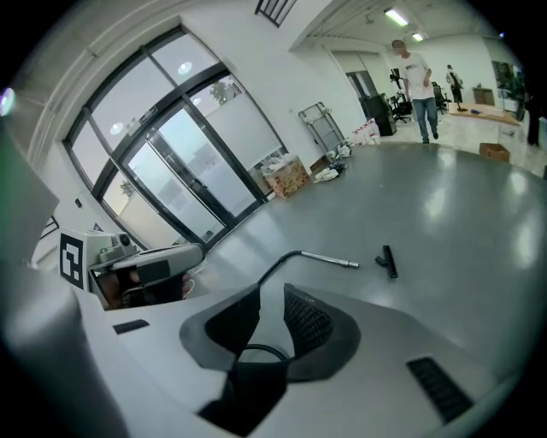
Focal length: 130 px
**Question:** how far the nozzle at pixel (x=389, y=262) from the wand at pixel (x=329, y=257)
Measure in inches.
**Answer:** approx 16.8 in

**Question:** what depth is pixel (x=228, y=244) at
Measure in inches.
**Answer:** Around 85.6 in.

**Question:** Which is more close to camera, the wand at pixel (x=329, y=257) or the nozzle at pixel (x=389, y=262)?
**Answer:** The nozzle is the nearer one.

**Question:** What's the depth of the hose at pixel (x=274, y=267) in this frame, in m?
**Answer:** Roughly 1.199 m from the viewpoint.

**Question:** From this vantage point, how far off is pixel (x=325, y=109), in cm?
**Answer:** Depth: 187.1 cm.

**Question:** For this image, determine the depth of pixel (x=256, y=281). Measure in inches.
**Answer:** It's about 47.5 in away.

